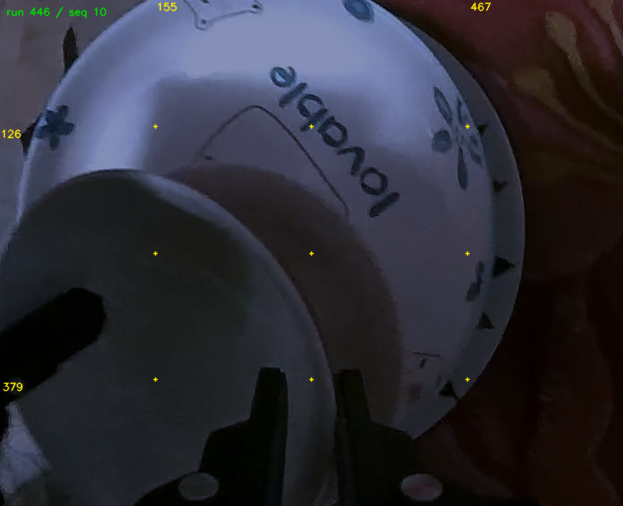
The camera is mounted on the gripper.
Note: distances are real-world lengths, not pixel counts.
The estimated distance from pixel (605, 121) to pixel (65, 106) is 22.4 centimetres.
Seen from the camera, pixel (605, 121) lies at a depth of 18.6 centimetres.
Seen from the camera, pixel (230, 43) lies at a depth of 19.2 centimetres.
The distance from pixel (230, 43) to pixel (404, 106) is 7.5 centimetres.
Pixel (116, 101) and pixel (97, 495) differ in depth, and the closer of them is pixel (97, 495).
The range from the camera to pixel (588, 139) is 18.9 centimetres.
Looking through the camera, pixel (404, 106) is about 16.9 centimetres away.
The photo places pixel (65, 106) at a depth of 19.1 centimetres.
